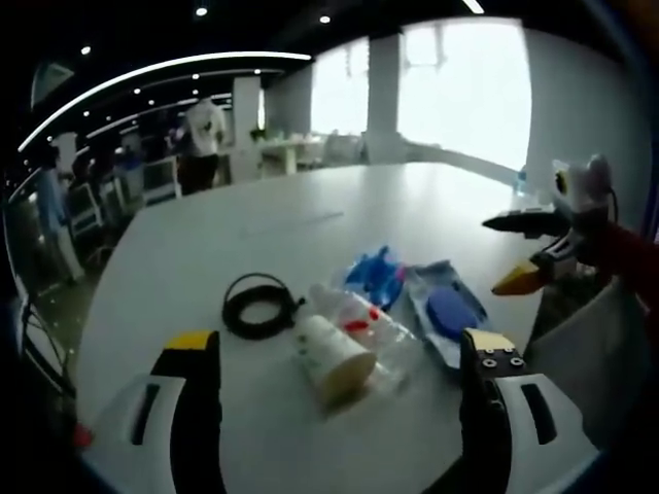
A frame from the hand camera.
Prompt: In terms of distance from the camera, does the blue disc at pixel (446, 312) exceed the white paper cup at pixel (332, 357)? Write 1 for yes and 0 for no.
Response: 1

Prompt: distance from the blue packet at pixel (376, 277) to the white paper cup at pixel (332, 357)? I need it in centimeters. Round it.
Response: I get 20 cm.

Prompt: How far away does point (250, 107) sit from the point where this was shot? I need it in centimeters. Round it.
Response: That's 450 cm.

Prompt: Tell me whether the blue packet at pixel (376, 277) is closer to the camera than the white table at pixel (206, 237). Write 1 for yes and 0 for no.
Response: 1

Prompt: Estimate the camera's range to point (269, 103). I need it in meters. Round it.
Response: Maybe 5.15 m.

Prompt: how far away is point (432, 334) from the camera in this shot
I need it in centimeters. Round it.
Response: Its depth is about 26 cm.

